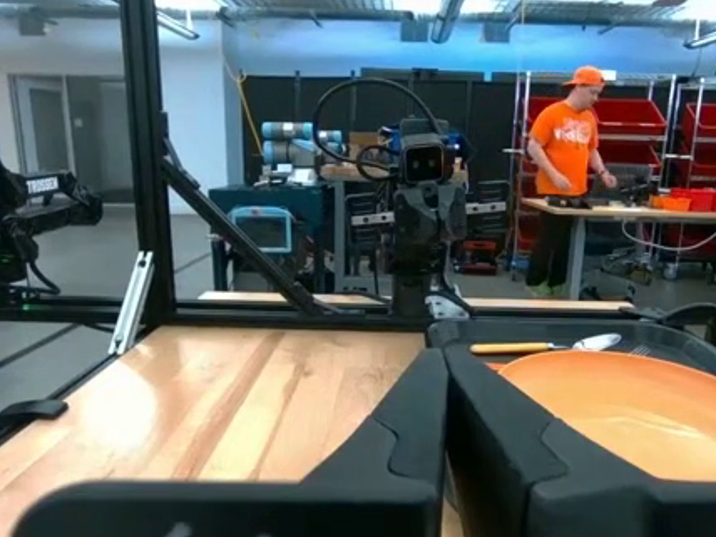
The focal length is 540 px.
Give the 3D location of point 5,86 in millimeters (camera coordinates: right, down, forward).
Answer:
(-3225, -1672, 5126)

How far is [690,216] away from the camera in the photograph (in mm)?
3033

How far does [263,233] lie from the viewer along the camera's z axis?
102.60 inches

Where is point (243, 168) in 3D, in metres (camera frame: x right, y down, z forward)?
(-1.065, -0.936, 5.141)

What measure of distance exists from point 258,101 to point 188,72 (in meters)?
1.53

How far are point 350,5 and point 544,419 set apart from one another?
568.3cm

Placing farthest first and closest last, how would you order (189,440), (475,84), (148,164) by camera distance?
(475,84) → (148,164) → (189,440)

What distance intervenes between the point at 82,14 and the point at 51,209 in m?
5.27

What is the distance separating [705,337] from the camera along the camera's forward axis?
28.19 inches

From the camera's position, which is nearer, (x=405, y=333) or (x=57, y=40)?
(x=405, y=333)

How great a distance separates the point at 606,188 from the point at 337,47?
3.00 metres

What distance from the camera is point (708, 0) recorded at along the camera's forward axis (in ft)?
15.43

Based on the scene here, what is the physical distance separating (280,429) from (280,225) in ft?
7.14

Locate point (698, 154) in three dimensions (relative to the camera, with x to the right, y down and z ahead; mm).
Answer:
(2445, -817, 3752)

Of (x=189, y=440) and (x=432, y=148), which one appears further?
(x=432, y=148)

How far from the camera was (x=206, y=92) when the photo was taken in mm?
5143

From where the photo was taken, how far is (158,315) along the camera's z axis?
2.480ft

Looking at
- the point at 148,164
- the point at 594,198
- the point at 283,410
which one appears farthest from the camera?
the point at 594,198

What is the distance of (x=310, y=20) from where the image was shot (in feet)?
17.11

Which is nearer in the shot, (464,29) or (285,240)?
(285,240)

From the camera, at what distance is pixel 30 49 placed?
200.89 inches

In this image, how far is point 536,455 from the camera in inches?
2.43

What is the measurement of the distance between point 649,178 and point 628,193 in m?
0.24
